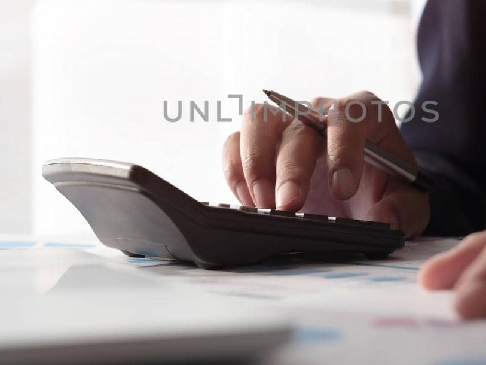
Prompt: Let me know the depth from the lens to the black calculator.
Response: That's 21.3 in.

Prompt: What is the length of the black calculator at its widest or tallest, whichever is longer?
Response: It measures roughly 6.9 in.

